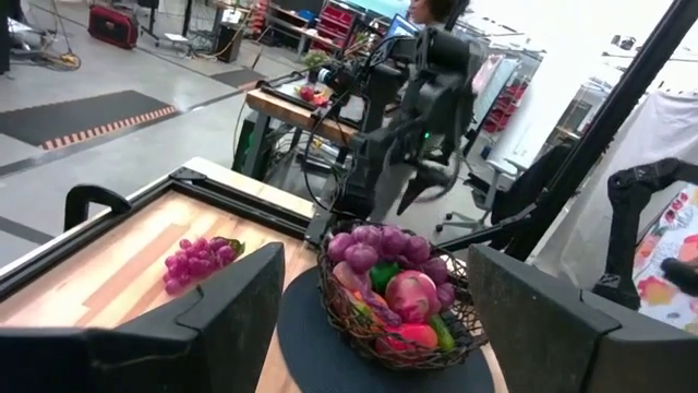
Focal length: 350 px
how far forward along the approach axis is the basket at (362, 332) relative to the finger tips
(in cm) Along where the gripper points, the separation between its tips and the basket at (362, 332) is 31.7 cm.
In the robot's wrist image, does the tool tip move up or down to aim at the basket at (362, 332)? Seen from the hand camera, aiming at the basket at (362, 332) calls for a shift down.
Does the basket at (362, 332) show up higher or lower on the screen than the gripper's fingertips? In the 2D image, the basket at (362, 332) appears lower than the gripper's fingertips.
